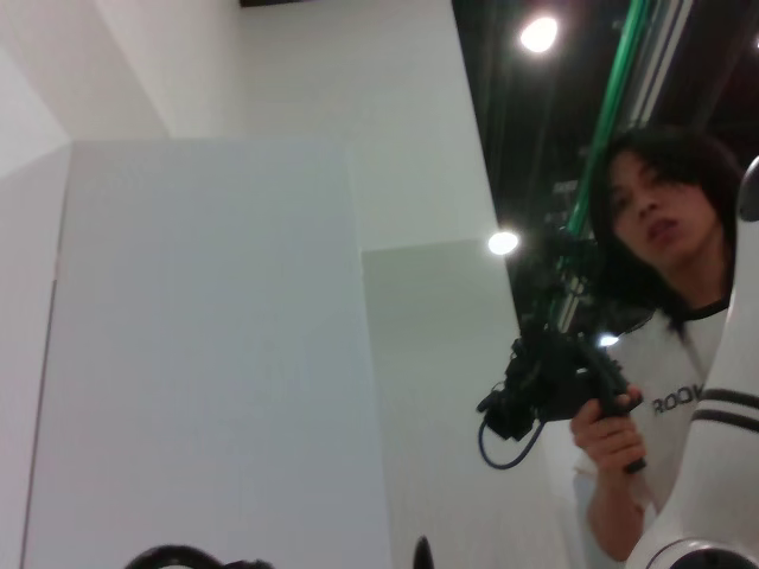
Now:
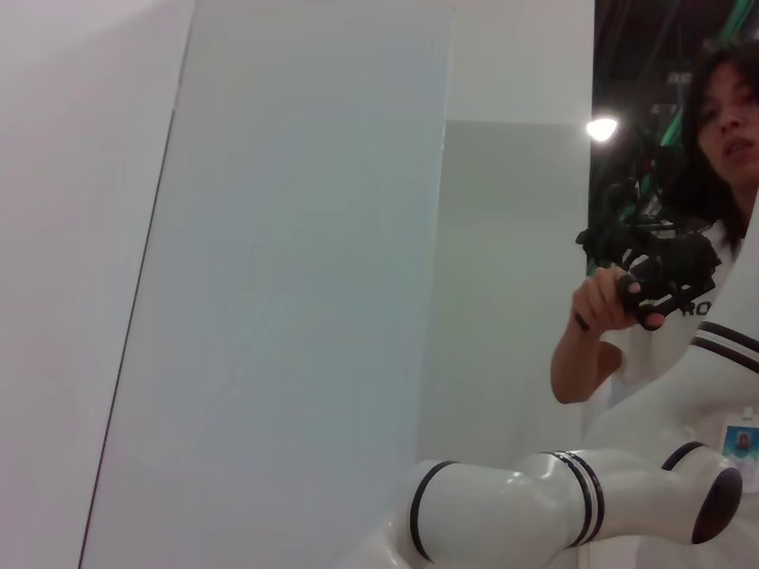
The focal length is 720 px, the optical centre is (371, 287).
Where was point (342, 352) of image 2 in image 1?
[289, 526]
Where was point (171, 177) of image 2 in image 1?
[58, 356]
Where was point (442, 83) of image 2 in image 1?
[350, 207]
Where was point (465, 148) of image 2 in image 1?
[381, 278]
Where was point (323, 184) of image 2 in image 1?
[237, 333]
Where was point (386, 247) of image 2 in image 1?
[320, 390]
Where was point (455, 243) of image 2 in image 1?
[391, 375]
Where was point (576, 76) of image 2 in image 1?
[475, 193]
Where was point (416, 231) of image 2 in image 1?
[351, 367]
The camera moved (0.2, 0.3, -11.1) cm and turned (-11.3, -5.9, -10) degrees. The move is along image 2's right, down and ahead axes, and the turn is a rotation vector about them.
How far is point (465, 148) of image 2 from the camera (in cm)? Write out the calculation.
Same point in image 1: (381, 278)
Lens distortion: small
Without the rotation = (381, 278) rotated by (11.3, 5.9, 10) degrees = (471, 142)
Shift in x = 471 - 465 = 6 px, too small to triangulate
Depth ≈ 201.1 cm
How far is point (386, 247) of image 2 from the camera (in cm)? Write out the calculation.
Same point in image 1: (320, 390)
Lens distortion: small
Without the rotation = (320, 390) rotated by (11.3, 5.9, 10) degrees = (390, 244)
Shift in x = 390 - 386 = 4 px, too small to triangulate
Depth ≈ 96.8 cm
